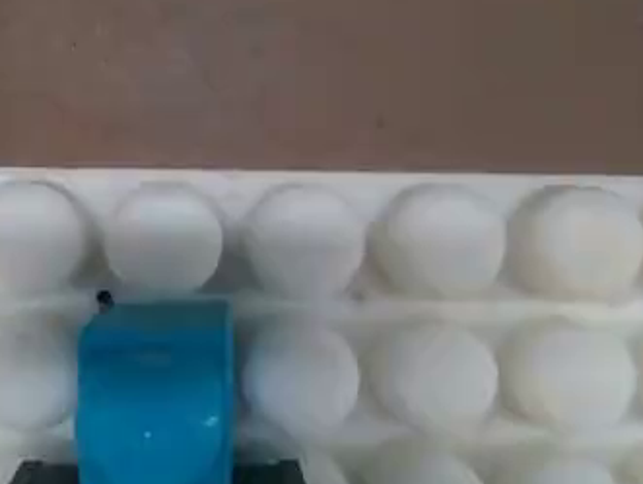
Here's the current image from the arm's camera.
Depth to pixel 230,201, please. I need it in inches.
6.8 in
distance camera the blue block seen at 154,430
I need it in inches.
4.8 in
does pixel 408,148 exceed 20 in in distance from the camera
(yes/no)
no
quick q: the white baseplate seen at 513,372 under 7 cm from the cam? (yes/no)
no
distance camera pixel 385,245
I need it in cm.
17.6 cm
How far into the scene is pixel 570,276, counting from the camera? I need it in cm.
17.9 cm
